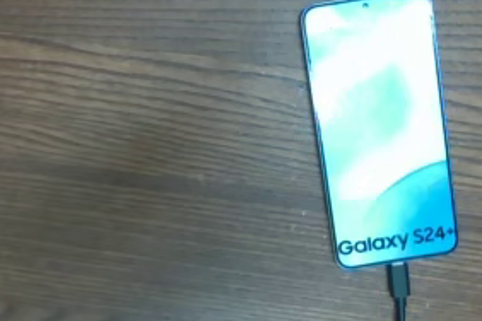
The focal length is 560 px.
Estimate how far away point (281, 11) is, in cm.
32.5
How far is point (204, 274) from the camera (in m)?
0.34
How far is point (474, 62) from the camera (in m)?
0.33
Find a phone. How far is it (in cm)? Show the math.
Position in the image: (370, 33)
Endpoints: (318, 137), (443, 120)
Size in pixels = √((443 - 318)² + (137 - 120)²) = 126 px
True size ≈ 7.4 cm
Distance = focal length × true size / size in pixels = 560 × 7.4 / 126 = 32.9 cm
